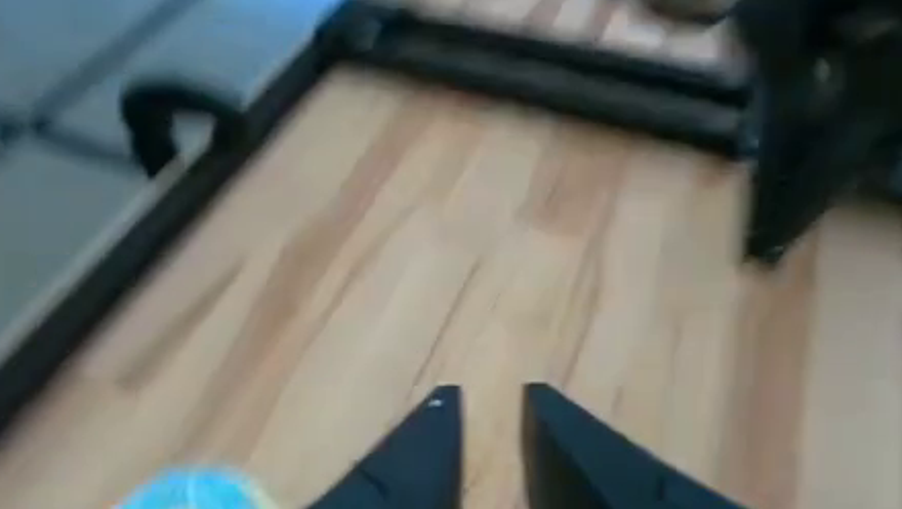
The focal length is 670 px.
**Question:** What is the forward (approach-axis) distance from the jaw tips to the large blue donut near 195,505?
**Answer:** That'd be 12.7 cm.

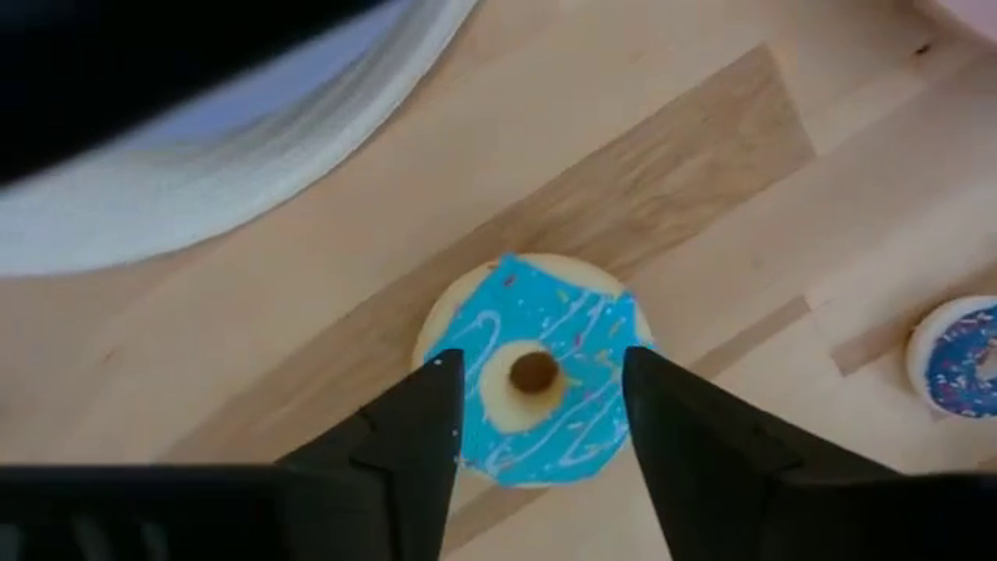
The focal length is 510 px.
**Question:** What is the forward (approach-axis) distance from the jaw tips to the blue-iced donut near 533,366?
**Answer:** That'd be 5.6 cm.

